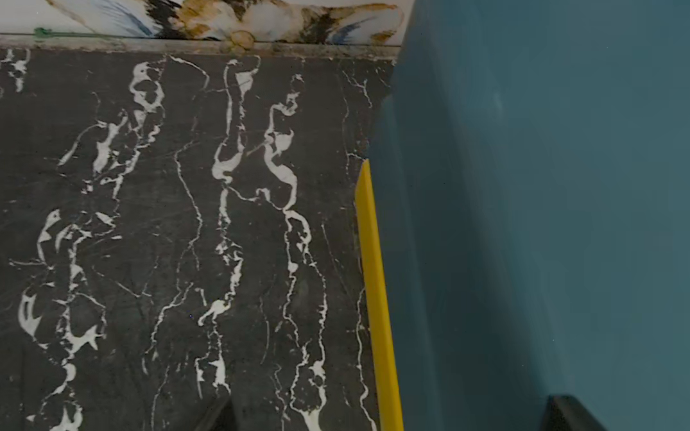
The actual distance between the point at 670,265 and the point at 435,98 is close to 9 centimeters.
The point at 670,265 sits 12 centimeters from the camera.
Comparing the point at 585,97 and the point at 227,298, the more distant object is the point at 227,298.
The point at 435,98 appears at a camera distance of 14 centimeters.
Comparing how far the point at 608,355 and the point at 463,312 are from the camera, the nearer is the point at 608,355.
